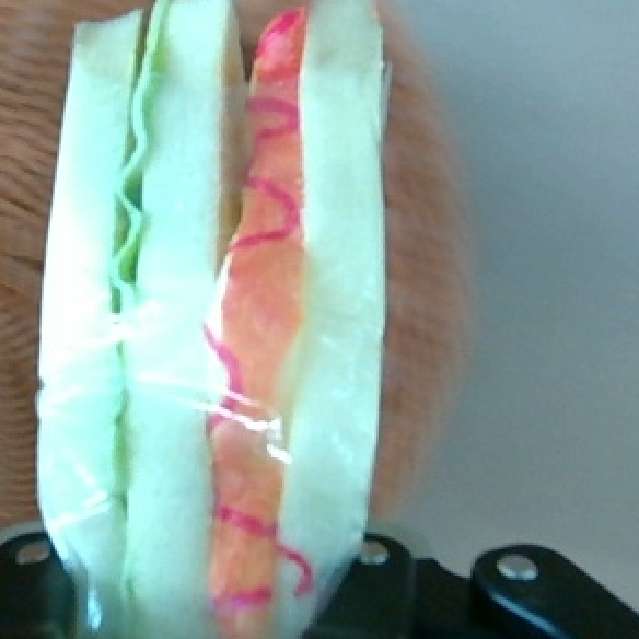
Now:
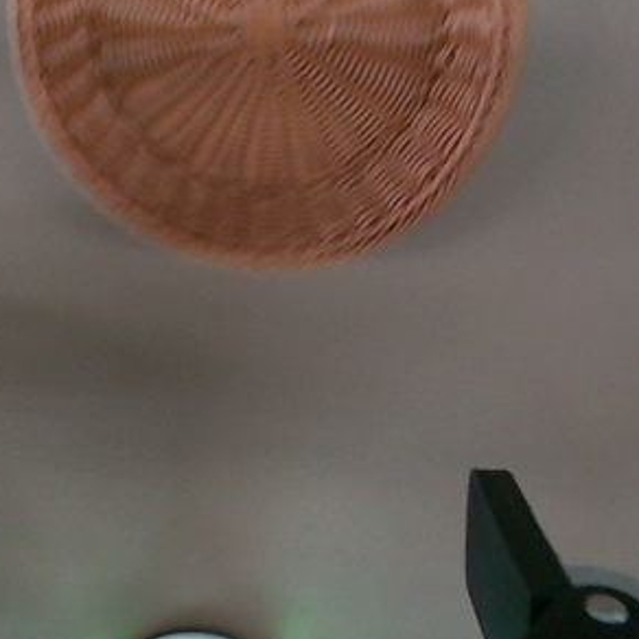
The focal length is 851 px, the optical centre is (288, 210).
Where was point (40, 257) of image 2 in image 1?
out of view
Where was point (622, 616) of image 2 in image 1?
on the gripper
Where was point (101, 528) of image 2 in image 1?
out of view
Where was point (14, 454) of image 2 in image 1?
out of view
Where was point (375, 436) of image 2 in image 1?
out of view
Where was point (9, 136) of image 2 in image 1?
out of view
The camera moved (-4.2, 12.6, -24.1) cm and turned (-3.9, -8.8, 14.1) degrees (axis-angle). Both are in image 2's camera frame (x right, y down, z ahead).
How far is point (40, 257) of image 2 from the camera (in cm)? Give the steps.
In image 1: out of view, so can't triangulate
Estimated depth ≈ 60.2 cm
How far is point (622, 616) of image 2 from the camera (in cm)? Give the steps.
In image 1: it moves with the camera, so can't triangulate
Estimated depth ≈ 10.1 cm
